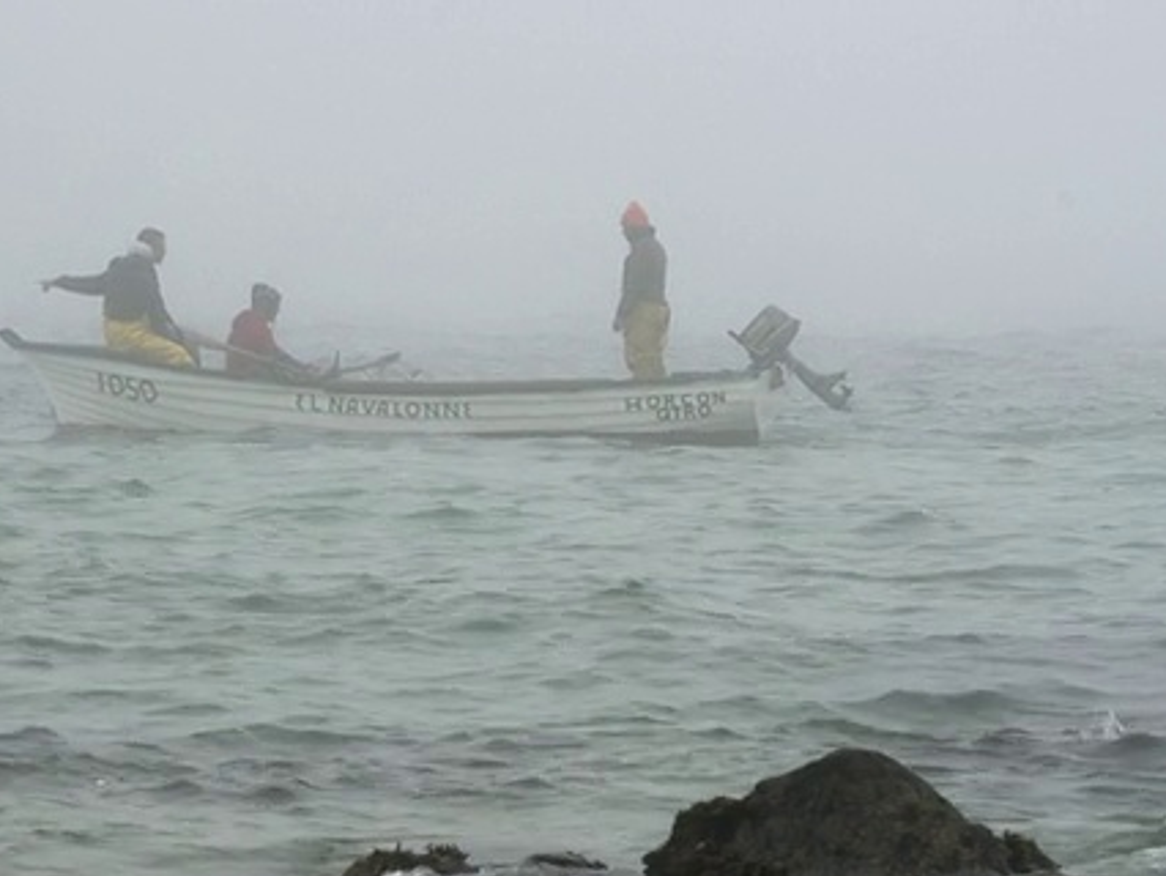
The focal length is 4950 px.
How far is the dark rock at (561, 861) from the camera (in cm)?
1413.1
